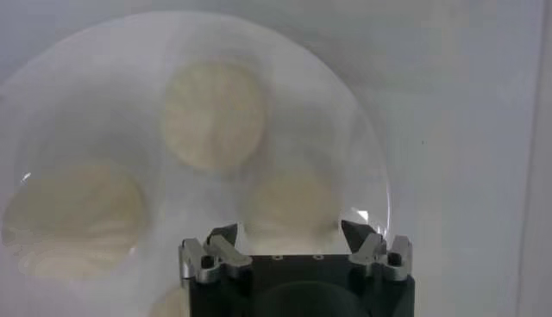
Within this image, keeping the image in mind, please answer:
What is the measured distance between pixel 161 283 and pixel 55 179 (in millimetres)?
109

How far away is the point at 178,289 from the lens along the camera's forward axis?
0.742 feet

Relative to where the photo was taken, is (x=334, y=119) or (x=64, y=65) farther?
(x=334, y=119)

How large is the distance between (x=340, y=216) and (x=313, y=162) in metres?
0.06

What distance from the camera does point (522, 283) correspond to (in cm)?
32.7

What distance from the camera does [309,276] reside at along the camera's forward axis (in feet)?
0.49

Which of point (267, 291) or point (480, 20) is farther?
point (480, 20)

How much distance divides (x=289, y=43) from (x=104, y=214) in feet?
0.61

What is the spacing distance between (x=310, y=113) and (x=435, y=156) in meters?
0.15

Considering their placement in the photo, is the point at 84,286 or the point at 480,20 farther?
the point at 480,20

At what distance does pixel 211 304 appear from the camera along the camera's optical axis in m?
0.13

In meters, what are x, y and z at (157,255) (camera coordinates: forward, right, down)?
(0.223, -0.095, 0.072)

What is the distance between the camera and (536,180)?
12.58 inches

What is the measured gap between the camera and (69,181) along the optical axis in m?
0.20

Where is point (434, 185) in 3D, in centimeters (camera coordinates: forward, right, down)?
(29.0, 16.0, 2.2)

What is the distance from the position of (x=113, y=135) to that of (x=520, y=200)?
418 mm

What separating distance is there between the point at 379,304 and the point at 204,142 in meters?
0.16

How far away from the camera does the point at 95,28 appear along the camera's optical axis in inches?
7.84

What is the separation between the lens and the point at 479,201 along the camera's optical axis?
30.6cm

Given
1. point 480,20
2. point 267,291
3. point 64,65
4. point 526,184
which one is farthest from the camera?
point 526,184

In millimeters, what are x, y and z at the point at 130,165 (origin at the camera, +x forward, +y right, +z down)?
(213, -111, 2)

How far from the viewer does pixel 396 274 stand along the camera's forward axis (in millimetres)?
148

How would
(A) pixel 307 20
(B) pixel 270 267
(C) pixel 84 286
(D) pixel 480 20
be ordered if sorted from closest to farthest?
(B) pixel 270 267 → (C) pixel 84 286 → (A) pixel 307 20 → (D) pixel 480 20
